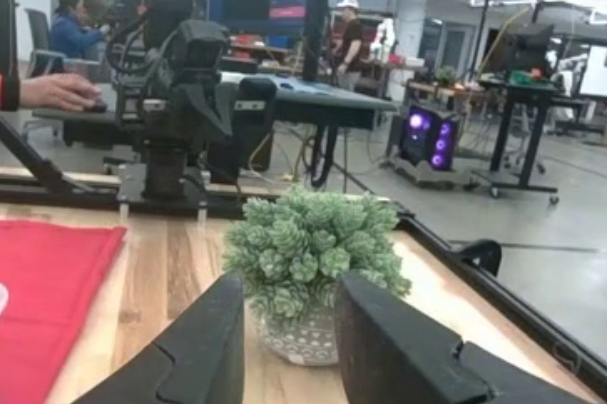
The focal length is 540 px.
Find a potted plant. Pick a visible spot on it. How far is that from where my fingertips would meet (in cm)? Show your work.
Where the fingertips would meet: at (289, 291), depth: about 10.9 cm
Potted plant: at (311, 236), depth: about 39.7 cm
Ahead = object depth - fingertip depth = 39.7 - 10.9 = 28.8 cm
Right of the fingertips: about 4.4 cm
Down from the fingertips: about 0.9 cm
Straight-line distance = sqrt(ahead^2 + right^2 + down^2) = sqrt(28.8^2 + 4.4^2 + 0.9^2) = 29.1 cm
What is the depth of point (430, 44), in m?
5.287
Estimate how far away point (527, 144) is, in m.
4.800
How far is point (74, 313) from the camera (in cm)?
47.2
